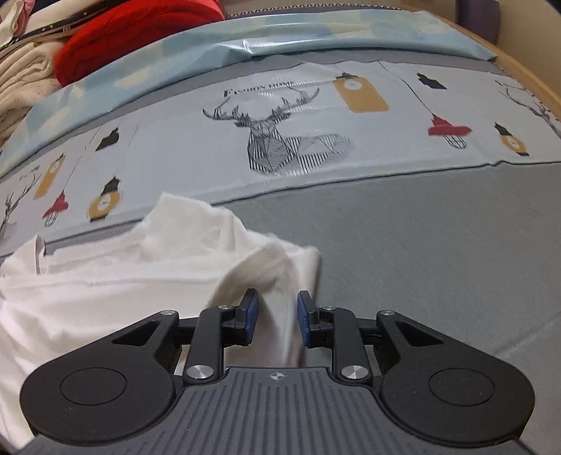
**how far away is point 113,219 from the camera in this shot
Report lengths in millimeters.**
Around 285 mm.

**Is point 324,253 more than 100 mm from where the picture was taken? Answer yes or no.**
Yes

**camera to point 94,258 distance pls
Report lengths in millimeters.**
251 mm from the camera.

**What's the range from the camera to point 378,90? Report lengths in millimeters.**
Approximately 365 mm.

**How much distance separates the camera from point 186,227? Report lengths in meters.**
It's roughly 0.222 m from the lens.

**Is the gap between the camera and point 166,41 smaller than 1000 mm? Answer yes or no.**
Yes

